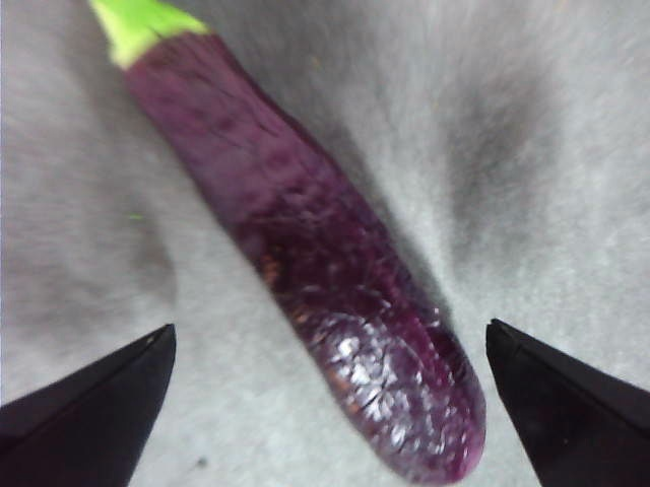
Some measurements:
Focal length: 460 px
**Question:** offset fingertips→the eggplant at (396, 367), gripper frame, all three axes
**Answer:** 0.017 meters to the right / 0.003 meters down / 0.011 meters back

